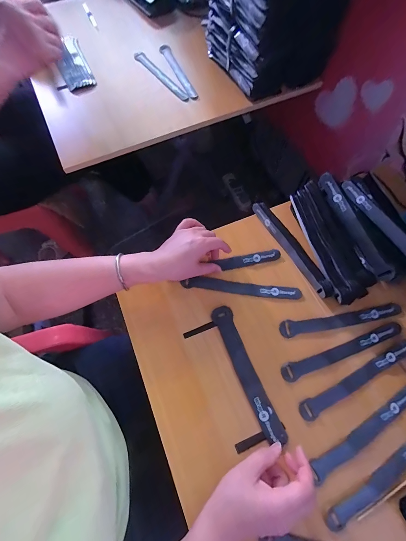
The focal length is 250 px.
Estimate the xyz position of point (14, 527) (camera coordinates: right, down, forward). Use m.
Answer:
(-0.119, 0.163, 0.155)

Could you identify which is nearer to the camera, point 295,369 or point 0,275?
point 0,275

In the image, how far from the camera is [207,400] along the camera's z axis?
0.359m

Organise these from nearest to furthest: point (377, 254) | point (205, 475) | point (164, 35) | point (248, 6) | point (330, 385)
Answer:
point (205, 475) → point (330, 385) → point (377, 254) → point (248, 6) → point (164, 35)

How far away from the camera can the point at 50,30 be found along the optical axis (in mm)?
455

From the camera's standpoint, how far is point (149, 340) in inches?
14.95

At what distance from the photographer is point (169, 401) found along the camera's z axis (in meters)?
0.360

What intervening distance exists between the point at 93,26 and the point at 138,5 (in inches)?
5.69

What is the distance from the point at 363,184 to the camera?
454 mm

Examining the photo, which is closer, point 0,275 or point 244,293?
point 0,275

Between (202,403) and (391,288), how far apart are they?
14.38 inches

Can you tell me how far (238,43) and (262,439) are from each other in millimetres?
734

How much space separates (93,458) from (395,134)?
0.733 metres

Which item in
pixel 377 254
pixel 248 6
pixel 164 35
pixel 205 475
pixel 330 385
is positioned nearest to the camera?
pixel 205 475

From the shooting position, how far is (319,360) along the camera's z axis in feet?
1.198

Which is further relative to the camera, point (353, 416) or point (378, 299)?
point (378, 299)

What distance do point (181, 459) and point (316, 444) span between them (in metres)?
0.180

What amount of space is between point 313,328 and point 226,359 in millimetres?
144

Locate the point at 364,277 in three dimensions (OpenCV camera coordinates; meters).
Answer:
(0.255, 0.012, 0.388)

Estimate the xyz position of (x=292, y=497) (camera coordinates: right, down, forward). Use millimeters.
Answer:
(94, 239, 258)

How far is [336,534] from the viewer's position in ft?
0.957

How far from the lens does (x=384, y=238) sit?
434mm

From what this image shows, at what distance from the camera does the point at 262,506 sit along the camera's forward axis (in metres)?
0.258
